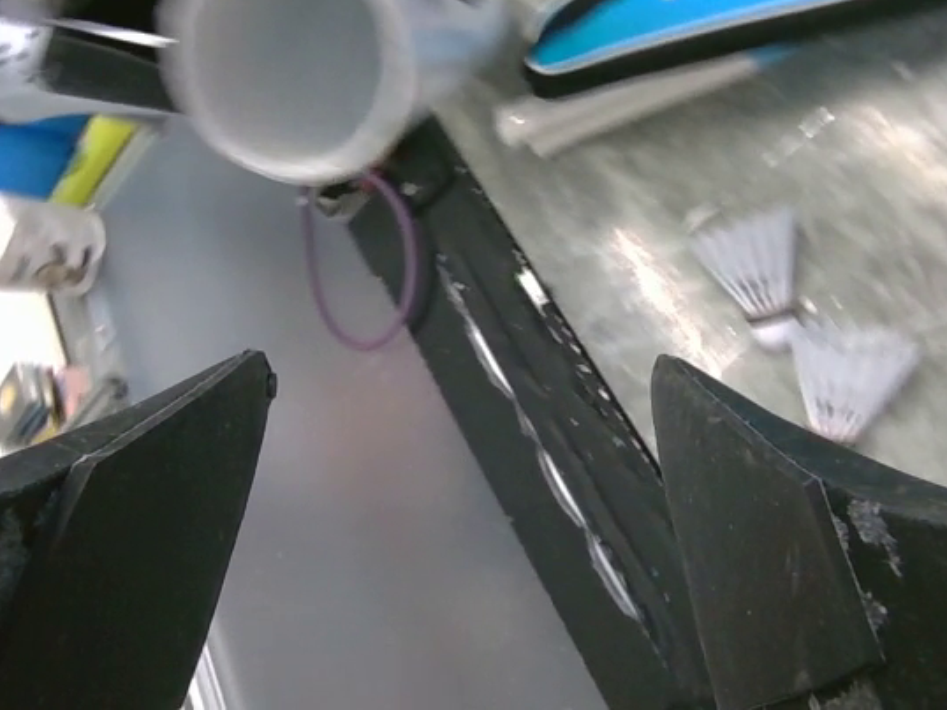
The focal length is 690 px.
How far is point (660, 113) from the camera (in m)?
0.471
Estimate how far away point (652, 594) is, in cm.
43.5
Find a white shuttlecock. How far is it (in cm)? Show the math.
Pixel: (747, 256)
Edges: (740, 220), (778, 347)
Size in pixels = sqrt((778 - 740)**2 + (347 - 220)**2) = 133 px
True size ~ 8.4 cm
Depth = focal length * true size / size in pixels = 690 * 8.4 / 133 = 43.6 cm
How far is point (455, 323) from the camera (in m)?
0.546
